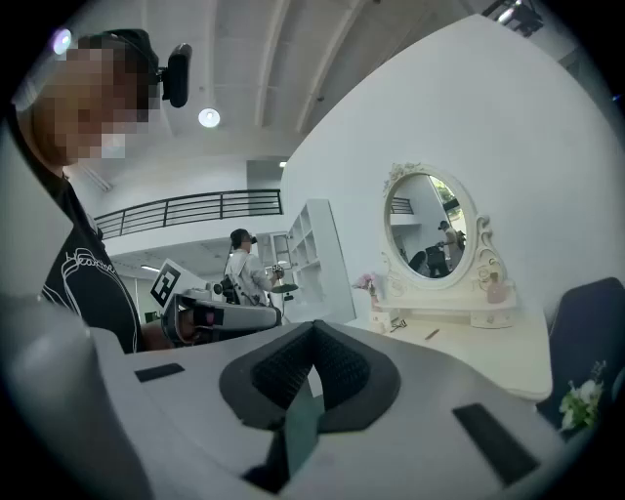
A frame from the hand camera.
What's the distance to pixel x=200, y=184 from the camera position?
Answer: Pixel x=200, y=184 lies at roughly 3.21 m from the camera.
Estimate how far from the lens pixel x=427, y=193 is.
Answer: The camera is separated from pixel x=427, y=193 by 0.65 m.
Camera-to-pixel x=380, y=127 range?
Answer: From where the picture was taken, pixel x=380, y=127 is about 0.77 m away.
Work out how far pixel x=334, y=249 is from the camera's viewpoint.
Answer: The camera sees pixel x=334, y=249 at a depth of 1.45 m.
